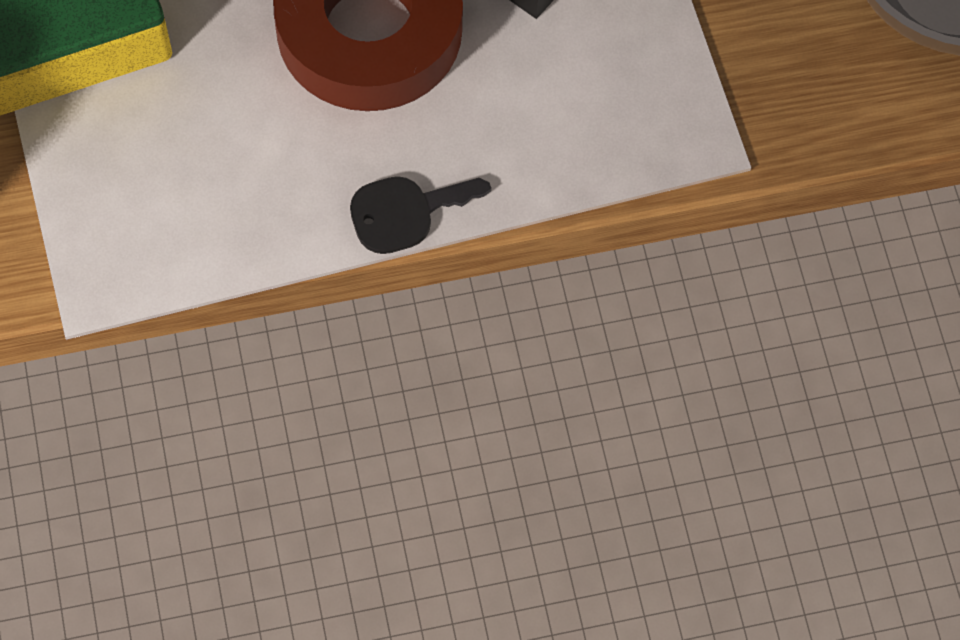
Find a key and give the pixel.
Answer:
(404, 210)

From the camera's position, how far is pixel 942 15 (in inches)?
32.67

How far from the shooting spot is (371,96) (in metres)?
0.802

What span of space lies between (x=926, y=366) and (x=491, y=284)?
0.317 meters

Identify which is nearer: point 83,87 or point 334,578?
point 83,87

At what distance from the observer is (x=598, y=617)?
152.5 cm

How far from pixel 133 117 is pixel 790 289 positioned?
2.896 ft

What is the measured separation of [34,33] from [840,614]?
0.898 m

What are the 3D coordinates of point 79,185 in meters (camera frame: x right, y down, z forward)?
(-0.143, -0.048, 0.800)

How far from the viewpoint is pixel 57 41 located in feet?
2.574

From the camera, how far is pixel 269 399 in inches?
62.23

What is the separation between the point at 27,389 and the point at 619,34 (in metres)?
0.855

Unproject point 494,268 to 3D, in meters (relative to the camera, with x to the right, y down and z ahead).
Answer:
(0.005, -0.019, 0.816)

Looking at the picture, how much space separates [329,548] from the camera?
1540 millimetres

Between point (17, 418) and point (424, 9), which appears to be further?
point (17, 418)

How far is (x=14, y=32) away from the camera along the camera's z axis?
786 mm

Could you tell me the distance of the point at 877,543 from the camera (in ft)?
5.079
